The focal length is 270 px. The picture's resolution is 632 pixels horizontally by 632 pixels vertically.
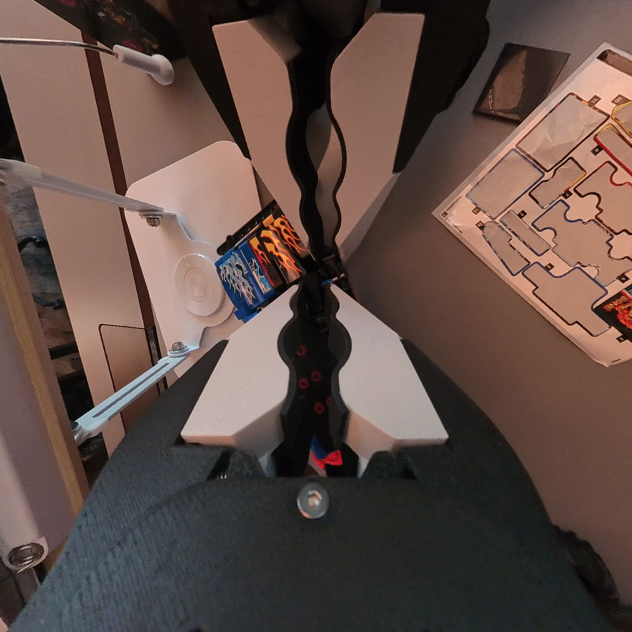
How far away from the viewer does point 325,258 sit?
0.495 feet

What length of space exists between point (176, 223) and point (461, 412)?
280 mm

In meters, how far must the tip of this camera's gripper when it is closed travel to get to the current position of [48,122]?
0.40

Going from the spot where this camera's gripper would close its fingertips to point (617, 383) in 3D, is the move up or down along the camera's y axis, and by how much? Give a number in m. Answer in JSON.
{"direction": "down", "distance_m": 0.057}

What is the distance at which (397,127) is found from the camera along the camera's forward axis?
88 mm

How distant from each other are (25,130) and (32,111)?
0.03 m

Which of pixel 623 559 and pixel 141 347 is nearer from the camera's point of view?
pixel 623 559

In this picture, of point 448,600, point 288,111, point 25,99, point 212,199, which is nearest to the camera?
point 448,600

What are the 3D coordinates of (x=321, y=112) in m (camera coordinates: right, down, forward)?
(0.003, -0.107, 0.140)

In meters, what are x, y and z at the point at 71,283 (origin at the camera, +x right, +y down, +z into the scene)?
(-0.336, -0.045, 0.364)

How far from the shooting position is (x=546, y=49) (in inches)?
5.59

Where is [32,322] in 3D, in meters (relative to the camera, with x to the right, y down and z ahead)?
(-0.125, 0.003, 0.117)

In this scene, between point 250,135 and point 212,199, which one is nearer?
point 250,135

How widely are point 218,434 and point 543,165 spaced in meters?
0.21

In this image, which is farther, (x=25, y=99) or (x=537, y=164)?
(x=25, y=99)

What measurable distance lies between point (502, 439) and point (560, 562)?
0.074 feet

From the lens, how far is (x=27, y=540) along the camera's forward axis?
0.11 metres

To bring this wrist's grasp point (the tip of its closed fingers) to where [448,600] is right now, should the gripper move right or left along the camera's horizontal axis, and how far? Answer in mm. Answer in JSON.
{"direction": "right", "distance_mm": 19}

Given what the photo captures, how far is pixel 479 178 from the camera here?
0.17 m

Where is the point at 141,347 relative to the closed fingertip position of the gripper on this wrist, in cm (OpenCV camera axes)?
(-22.3, 5.5, 18.7)

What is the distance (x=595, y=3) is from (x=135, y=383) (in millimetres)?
368

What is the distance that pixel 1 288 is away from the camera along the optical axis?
106 millimetres

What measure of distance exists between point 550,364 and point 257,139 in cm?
21.8

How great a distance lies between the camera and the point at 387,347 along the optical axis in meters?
0.09

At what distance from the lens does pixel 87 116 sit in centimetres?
27.8

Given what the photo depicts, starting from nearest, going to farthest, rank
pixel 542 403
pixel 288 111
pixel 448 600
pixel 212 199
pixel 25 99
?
pixel 448 600 < pixel 288 111 < pixel 542 403 < pixel 212 199 < pixel 25 99

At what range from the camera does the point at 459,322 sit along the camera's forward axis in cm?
19.1
